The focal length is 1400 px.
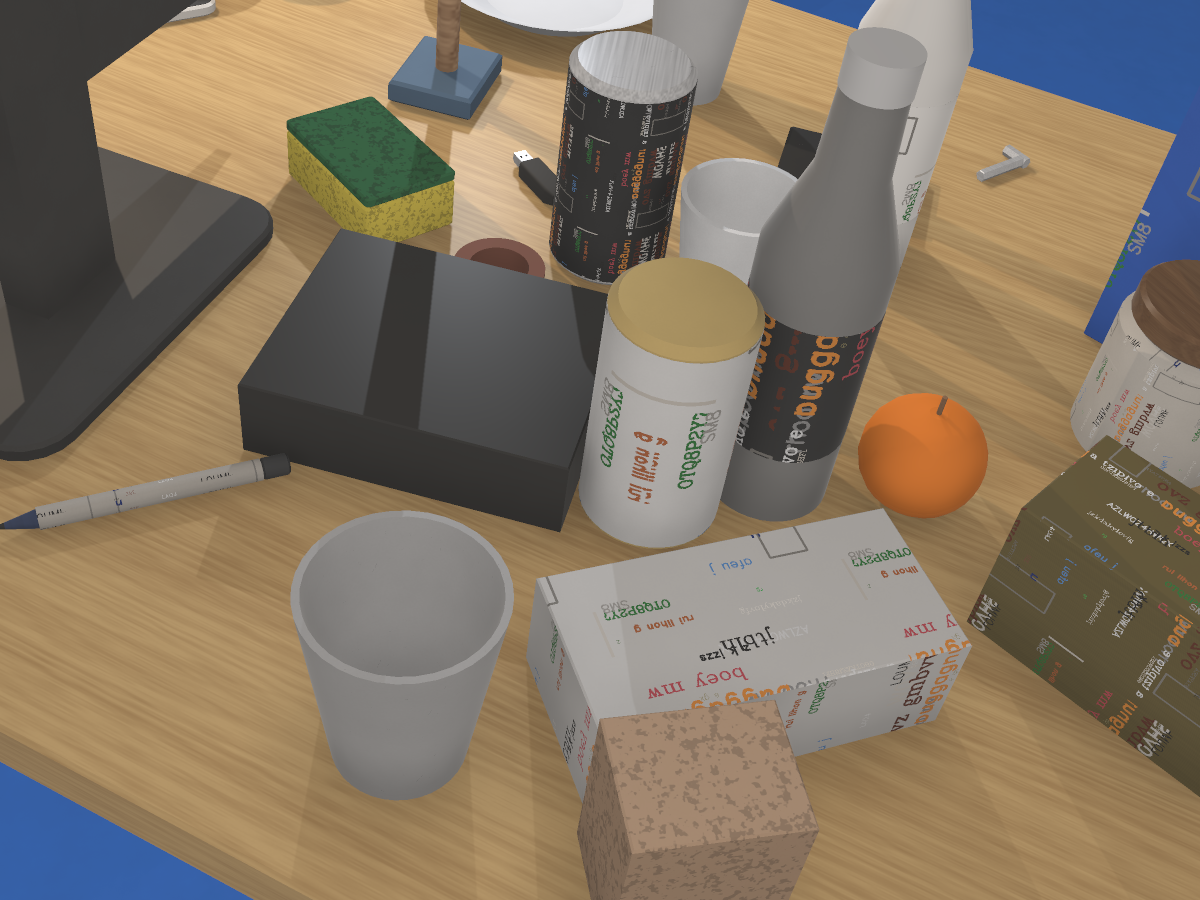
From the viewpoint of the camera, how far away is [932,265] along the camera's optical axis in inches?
32.40

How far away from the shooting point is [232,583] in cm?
60.1

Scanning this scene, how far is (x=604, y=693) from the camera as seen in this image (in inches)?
20.38

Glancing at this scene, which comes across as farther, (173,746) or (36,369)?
(36,369)

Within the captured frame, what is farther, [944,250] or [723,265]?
[944,250]

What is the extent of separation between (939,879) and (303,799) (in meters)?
0.245

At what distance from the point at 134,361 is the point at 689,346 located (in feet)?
0.937

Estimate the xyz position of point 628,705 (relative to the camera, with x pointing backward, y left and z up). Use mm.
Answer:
(-515, -10, -94)

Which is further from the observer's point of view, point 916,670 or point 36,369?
point 36,369

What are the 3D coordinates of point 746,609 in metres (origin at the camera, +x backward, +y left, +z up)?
(-0.554, -0.058, -0.063)

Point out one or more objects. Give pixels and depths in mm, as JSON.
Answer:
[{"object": "can", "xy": [620, 153], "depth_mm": 710}, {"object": "cup", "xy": [401, 626], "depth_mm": 550}]

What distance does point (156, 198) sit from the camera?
2.515 feet

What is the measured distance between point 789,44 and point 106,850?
1051 millimetres

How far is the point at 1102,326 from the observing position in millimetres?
782

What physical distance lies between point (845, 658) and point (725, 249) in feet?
0.801

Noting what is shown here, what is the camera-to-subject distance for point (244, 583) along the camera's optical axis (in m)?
0.601

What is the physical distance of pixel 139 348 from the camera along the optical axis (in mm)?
682

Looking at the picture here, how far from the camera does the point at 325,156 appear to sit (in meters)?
0.767
